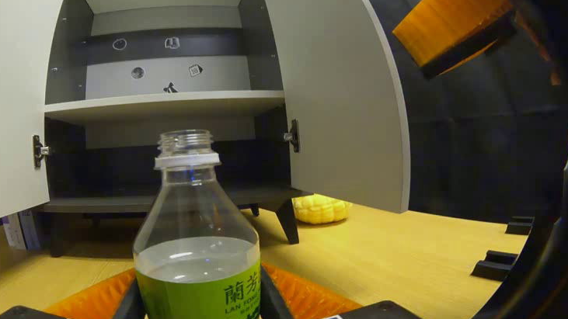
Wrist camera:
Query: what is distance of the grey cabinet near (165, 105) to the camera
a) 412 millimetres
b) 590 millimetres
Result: a
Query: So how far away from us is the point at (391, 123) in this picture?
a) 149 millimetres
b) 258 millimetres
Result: b
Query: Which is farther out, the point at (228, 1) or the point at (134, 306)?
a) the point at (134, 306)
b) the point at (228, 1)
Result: b
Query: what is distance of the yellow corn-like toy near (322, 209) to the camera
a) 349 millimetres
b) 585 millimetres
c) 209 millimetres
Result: b
